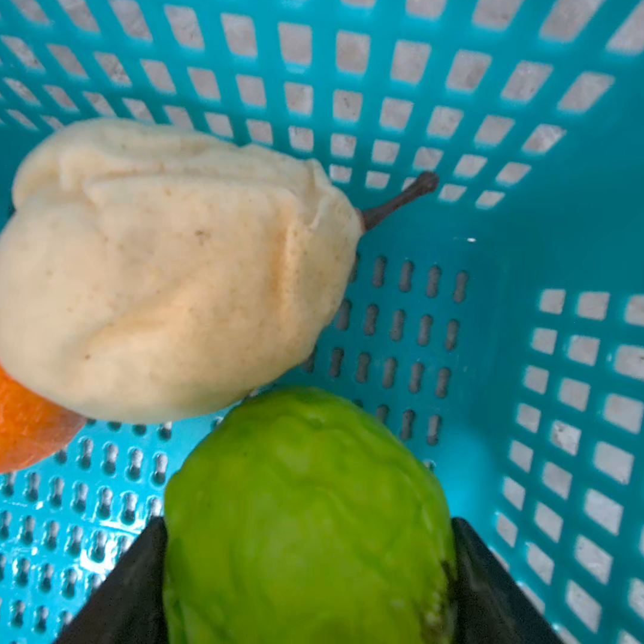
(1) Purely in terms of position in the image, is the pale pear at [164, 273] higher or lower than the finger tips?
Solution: higher
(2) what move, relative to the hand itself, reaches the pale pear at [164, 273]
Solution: 1 in left / 2 in up / 0 in forward
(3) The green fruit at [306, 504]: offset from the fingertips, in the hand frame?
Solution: 0 in left / 1 in up / 1 in back
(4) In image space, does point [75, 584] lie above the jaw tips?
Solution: no
